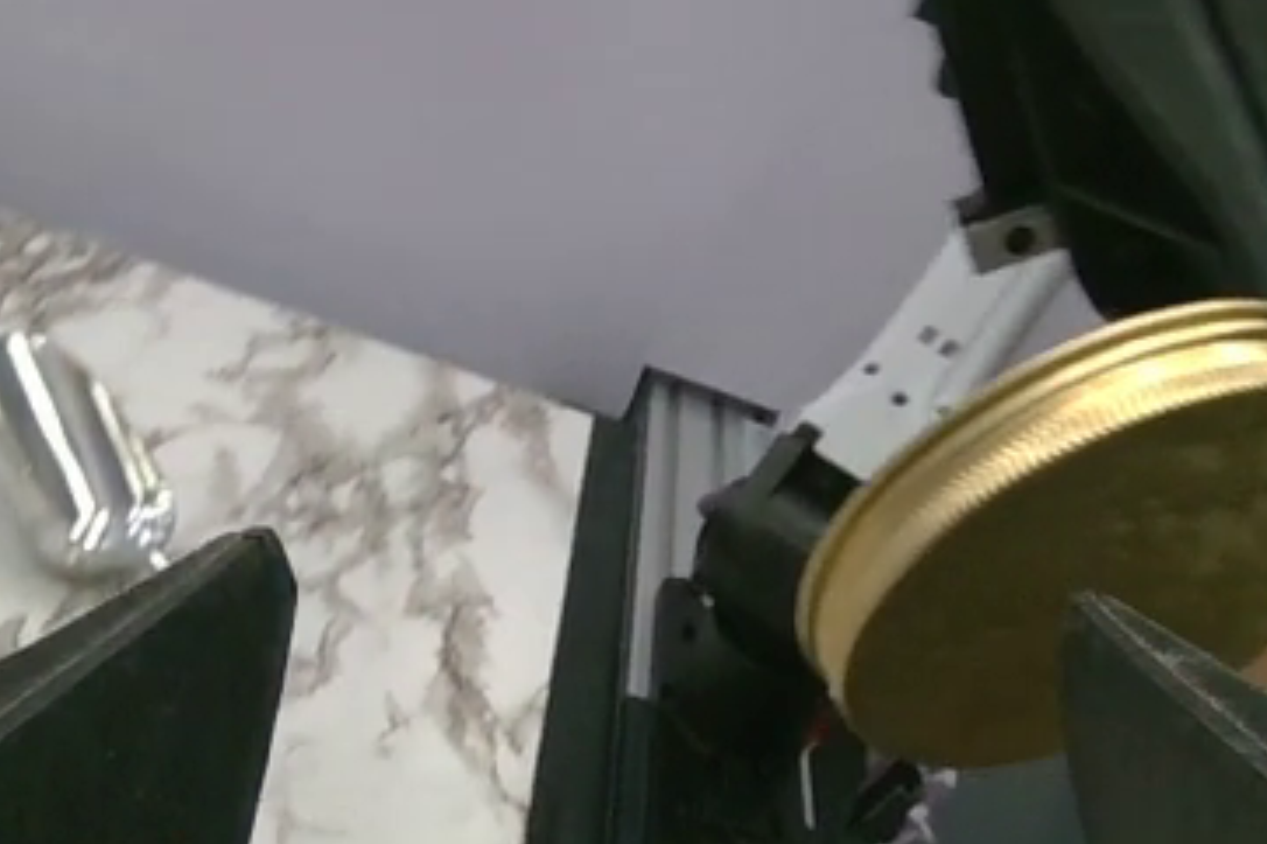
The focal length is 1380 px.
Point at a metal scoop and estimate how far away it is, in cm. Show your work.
Location: (92, 492)
Edge pixels: (10, 475), (125, 425)
Apparent span = sqrt((125 - 10)^2 + (475 - 425)^2) = 125 px
Real span: about 4.8 cm
Distance = focal length * real span / apparent span = 1380 * 4.8 / 125 = 53.0 cm
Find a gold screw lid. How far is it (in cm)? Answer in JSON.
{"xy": [1195, 464], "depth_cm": 16.0}
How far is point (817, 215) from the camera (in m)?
0.816
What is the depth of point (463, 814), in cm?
53.0
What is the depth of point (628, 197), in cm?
80.5
